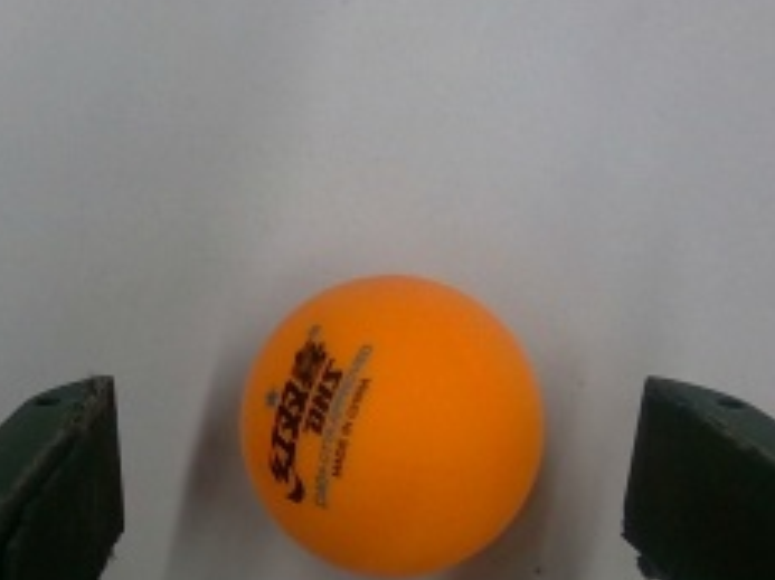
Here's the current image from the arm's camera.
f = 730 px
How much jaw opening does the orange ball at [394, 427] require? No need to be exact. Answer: It's about 0.04 meters across.
